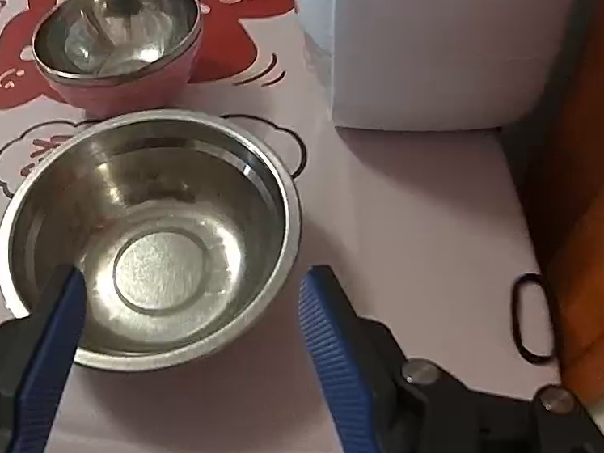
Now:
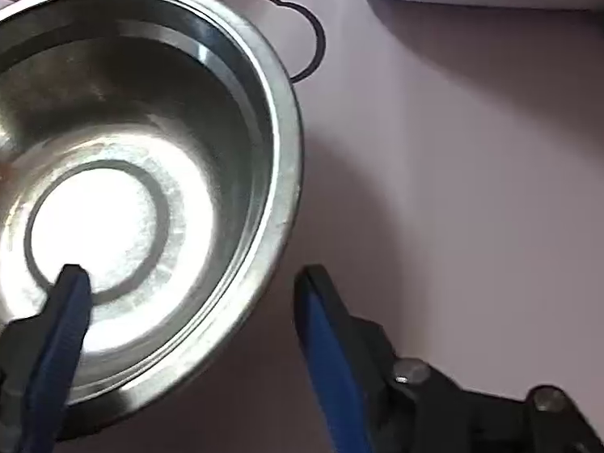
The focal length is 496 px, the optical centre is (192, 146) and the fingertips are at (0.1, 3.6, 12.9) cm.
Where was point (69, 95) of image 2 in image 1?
[141, 183]
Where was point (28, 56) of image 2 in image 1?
[117, 156]
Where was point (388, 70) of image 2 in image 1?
[349, 174]
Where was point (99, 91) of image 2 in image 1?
[163, 182]
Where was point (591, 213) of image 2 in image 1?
[480, 259]
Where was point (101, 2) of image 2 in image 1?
[172, 126]
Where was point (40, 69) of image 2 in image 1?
[123, 165]
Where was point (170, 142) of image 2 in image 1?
[211, 217]
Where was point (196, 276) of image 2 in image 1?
[230, 297]
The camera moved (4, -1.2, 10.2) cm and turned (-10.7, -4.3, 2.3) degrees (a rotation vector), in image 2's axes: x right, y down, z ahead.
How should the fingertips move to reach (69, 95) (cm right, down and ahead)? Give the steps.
Match in image 1: (141, 183)
Lens distortion: small
Without the rotation = (141, 183) rotated by (10.7, 4.3, -2.3) degrees = (178, 91)
Shift in x = 178 − 69 = 109 px
Pixels from centre = 178 − 192 = -14 px
Depth = (focal length × move right − pixels from centre × move ahead) / shift = (496 × 4 − (-14) × 10.2) / 109 = (1984 − (-142.8)) / 109 = 2126.8 / 109 = 19.5 cm
Right of the camera ≈ -5.0 cm
Down from the camera ≈ -2.1 cm
From the fingertips = (right, down, depth) − fingertips = (-5.0, -2.1, 19.5) − (0.1, 3.6, 12.9) = (-5.1, -5.7, 6.6) cm
Between the fingers? no
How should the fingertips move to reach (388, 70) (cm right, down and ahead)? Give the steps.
Match in image 1: (349, 174)
Lens distortion: too large to triangulate
Depth ≈ 18.0 cm
Right of the camera ≈ 7.6 cm
Down from the camera ≈ -3.0 cm
From the fingertips = (right, down, depth) − fingertips = (7.6, -3.0, 18.0) − (0.1, 3.6, 12.9) = (7.5, -6.6, 5.1) cm
Between the fingers? no
